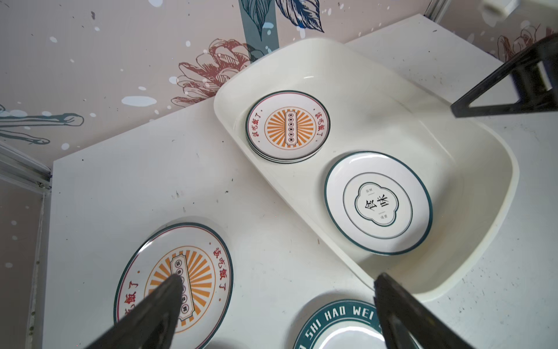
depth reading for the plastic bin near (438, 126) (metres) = 0.366
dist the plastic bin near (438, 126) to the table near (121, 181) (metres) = 0.636
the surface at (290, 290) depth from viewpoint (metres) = 0.306
